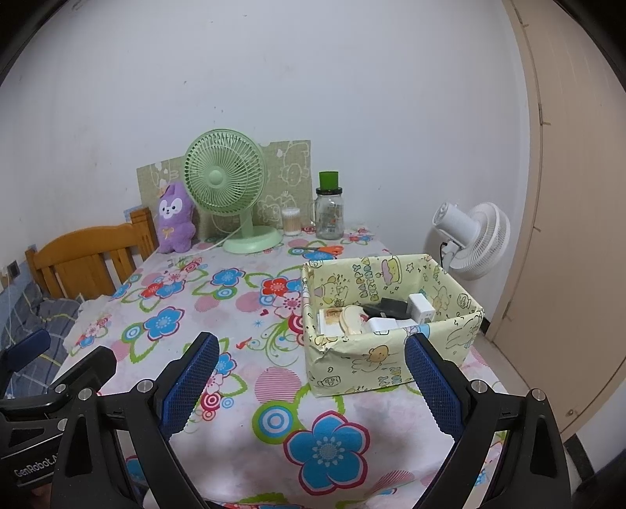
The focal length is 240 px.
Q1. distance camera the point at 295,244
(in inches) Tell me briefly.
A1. Relative to the camera, the point at 295,244 sits at a depth of 25.5 inches.

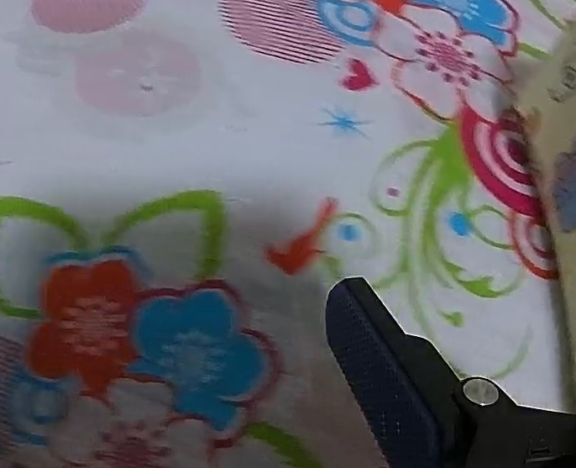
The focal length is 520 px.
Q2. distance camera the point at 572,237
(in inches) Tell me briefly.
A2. Relative to the camera, the point at 572,237 sits at a depth of 6.2 inches.

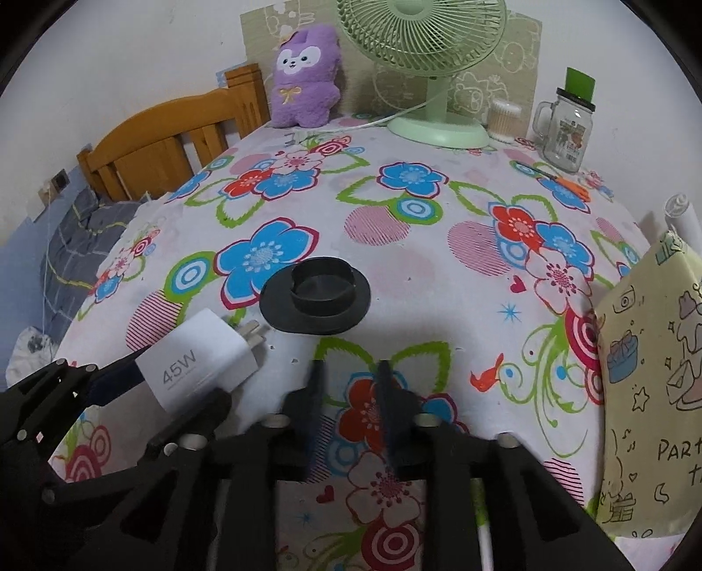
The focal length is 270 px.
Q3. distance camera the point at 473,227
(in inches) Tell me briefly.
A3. Relative to the camera, the point at 473,227 sits at a depth of 8.3 inches.

